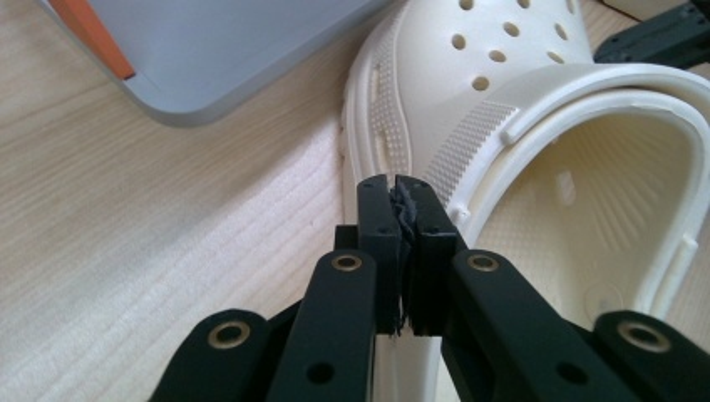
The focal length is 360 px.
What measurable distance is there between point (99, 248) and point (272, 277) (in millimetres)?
68

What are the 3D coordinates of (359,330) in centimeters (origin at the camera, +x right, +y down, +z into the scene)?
(0.1, 2.0, 5.7)

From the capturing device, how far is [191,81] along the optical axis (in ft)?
0.543

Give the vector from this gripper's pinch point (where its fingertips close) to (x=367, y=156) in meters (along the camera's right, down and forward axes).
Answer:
(-0.005, -0.025, 0.031)

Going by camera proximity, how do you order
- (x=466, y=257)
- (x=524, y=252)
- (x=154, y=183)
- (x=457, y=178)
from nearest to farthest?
(x=466, y=257)
(x=457, y=178)
(x=154, y=183)
(x=524, y=252)

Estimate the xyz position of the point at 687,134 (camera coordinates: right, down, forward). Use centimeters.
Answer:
(10.5, -2.1, 11.4)

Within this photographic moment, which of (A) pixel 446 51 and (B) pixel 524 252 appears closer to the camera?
(A) pixel 446 51

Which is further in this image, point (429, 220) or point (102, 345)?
point (102, 345)

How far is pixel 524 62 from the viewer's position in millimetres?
128

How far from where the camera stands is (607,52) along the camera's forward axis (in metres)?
0.160

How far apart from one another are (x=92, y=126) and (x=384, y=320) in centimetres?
15.5

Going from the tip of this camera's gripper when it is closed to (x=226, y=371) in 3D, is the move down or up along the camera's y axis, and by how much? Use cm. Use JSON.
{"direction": "down", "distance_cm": 1.7}

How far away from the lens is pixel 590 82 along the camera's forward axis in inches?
3.75

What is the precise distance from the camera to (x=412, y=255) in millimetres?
84

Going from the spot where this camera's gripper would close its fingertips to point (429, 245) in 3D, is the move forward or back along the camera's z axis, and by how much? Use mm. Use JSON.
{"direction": "back", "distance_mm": 34}

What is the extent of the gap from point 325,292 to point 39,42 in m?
0.193

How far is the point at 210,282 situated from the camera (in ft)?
0.485

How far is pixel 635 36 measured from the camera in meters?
0.158

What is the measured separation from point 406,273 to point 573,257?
5.48 inches

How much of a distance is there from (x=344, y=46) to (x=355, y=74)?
0.136 feet

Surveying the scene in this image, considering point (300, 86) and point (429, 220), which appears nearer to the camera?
point (429, 220)

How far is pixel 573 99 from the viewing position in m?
0.097

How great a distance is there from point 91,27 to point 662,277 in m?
0.252

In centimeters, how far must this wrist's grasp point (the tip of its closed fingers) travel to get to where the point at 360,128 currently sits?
5.5

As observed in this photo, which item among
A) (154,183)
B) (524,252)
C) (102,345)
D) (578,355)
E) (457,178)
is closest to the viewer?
(578,355)

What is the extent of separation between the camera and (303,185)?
0.564ft

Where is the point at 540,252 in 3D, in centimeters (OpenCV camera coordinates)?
(9.5, 2.6, 18.6)
